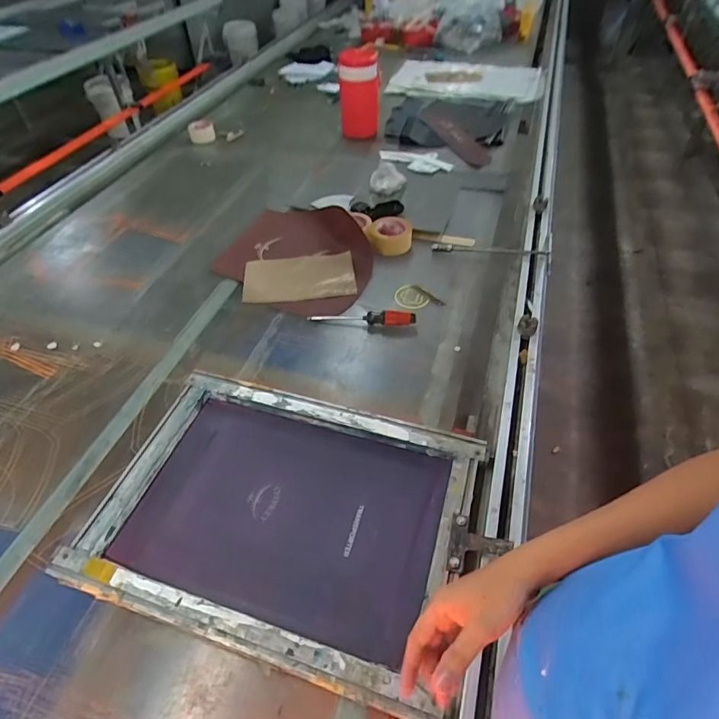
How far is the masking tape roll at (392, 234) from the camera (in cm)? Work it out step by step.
Opposite edges: (366, 234), (412, 234)
Physical span ≈ 11.7 cm
Apparent span = 412 − 366 = 46 px
Focal length ≈ 460 px
Distance from the camera = focal length × physical span / apparent span = 460 × 11.7 / 46 = 117.0 cm
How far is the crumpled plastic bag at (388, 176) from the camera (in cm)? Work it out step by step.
Opposite edges: (392, 163), (373, 193)
Physical span ≈ 10.6 cm
Apparent span = √((392 − 373)² + (193 − 163)²) = 36 px
Distance from the camera = focal length × physical span / apparent span = 460 × 10.6 / 36 = 135.4 cm
